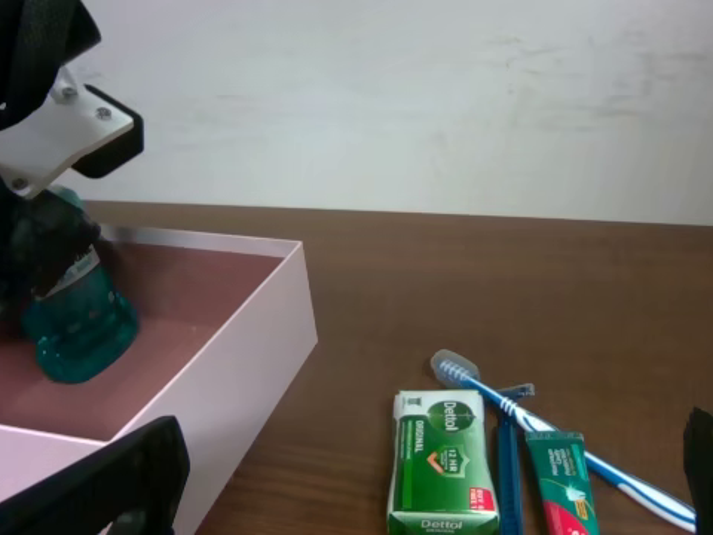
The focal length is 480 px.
Centering the claw on the toothpaste tube at (556, 446) means moving it 0.08 m to the right and 0.14 m down.
The side of the gripper that the blue-white toothbrush is on is the right.
In the photo, the green Dettol packet at (443, 503) is found to the right of the gripper.
The blue-white toothbrush sits 0.33 m from the camera.
